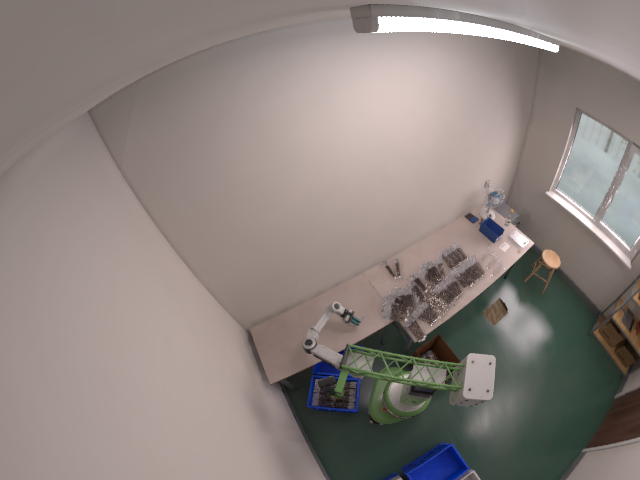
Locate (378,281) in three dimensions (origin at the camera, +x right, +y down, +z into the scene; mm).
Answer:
(518, 367, 2229)

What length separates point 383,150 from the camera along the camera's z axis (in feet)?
5.19

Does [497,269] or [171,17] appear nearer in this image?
[171,17]

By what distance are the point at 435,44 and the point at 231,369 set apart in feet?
7.76

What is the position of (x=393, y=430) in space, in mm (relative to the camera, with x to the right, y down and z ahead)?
(682, 1769, 1877)

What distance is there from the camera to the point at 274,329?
81.49 inches

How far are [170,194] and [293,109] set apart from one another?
75.5cm

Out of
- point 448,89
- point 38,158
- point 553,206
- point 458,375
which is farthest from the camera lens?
point 553,206

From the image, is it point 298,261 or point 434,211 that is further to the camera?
point 434,211

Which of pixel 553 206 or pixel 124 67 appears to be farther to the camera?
pixel 553 206

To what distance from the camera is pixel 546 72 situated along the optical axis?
1.59 meters

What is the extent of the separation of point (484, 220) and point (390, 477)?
2663 millimetres

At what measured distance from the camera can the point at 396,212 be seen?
2.04 meters

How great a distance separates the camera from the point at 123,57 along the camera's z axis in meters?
0.17

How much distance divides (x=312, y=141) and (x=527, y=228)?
3.38 m

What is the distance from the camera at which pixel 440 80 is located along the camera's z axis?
4.553 ft

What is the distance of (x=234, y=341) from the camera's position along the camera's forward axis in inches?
66.54

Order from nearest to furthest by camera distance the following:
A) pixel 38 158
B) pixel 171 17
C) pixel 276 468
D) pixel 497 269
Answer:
pixel 171 17
pixel 38 158
pixel 276 468
pixel 497 269

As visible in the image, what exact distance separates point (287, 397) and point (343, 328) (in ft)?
3.34

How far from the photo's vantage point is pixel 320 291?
2266mm

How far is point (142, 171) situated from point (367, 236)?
5.435 feet

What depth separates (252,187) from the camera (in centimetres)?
135.2

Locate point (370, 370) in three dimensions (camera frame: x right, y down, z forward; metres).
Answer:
(0.285, 0.737, 1.314)
